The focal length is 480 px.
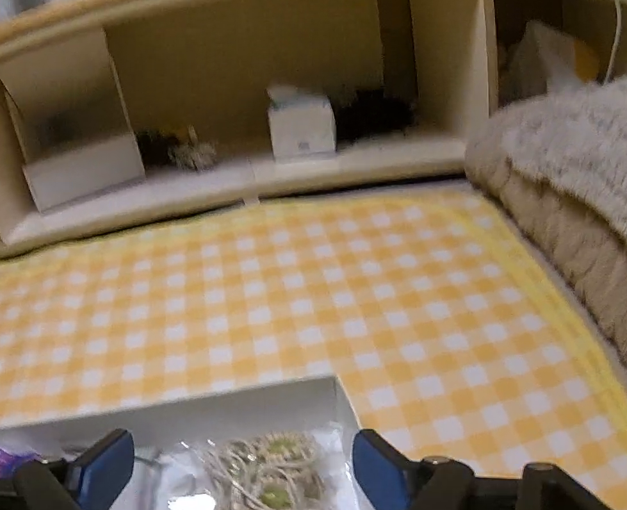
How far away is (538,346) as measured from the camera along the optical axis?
0.376 m

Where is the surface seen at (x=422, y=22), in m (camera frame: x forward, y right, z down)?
(0.730, 0.194, -0.398)

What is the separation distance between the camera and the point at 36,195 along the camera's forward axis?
0.617m

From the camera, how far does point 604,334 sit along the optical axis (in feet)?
1.261

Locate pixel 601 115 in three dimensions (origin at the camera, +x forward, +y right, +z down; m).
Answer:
(0.378, 0.274, -0.139)

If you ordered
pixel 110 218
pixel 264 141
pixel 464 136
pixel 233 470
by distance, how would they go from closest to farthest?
pixel 233 470
pixel 110 218
pixel 464 136
pixel 264 141

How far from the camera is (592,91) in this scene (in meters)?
0.412

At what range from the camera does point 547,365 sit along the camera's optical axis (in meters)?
0.358

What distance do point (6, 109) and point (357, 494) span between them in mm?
690

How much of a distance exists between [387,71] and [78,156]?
0.543 meters

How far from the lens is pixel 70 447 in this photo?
291 millimetres

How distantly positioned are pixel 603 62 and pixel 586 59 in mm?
33

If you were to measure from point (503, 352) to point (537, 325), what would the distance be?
0.052 meters

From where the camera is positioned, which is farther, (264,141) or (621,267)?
(264,141)

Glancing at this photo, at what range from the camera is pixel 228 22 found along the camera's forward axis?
28.15 inches

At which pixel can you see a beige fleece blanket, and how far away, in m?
(622,182), 0.345 m

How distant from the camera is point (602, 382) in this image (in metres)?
0.337

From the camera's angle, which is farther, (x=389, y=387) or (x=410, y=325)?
(x=410, y=325)
